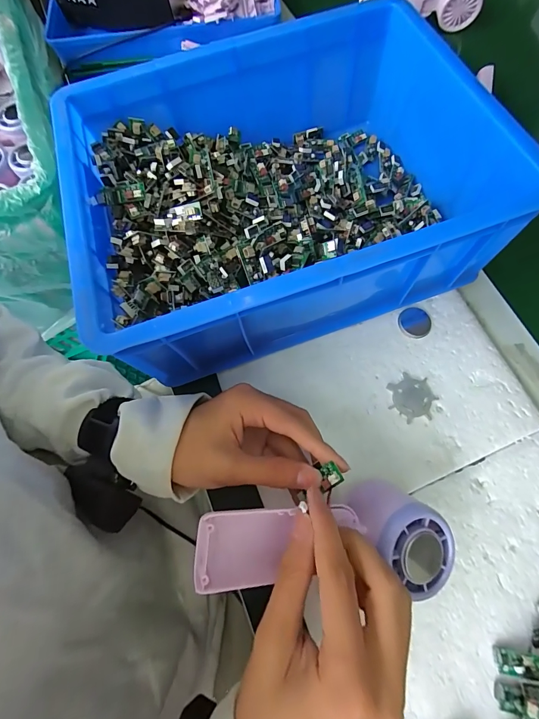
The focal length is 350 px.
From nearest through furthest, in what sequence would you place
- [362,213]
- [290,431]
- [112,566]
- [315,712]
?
[315,712] < [290,431] < [112,566] < [362,213]

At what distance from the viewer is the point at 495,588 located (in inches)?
11.48

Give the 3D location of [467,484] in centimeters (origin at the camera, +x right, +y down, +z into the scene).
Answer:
(16.5, 9.9, 30.8)

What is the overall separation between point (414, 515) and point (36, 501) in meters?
0.245

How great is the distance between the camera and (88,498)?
0.949 ft

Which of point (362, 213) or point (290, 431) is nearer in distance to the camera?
point (290, 431)

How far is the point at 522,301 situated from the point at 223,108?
78.0 cm

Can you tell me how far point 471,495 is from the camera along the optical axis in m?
0.305

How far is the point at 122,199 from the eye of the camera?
28.3 centimetres

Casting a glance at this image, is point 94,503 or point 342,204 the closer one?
point 94,503

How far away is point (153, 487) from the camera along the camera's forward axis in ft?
0.927

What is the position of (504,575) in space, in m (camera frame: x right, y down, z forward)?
(0.180, 0.159, 0.293)

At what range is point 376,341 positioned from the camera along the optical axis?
1.096 feet

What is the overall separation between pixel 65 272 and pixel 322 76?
37.7 centimetres

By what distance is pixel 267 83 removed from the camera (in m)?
0.322

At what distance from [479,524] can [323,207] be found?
0.300 m

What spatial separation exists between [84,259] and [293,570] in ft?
0.763

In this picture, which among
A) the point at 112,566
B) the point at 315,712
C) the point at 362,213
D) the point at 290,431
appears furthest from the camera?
the point at 362,213

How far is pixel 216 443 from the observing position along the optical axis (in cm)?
25.5

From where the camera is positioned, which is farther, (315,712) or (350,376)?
(350,376)

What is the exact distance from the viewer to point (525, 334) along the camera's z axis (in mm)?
338

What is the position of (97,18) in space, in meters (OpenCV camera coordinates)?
(-0.244, -0.487, 0.438)

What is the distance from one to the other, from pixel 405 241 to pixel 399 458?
188 millimetres
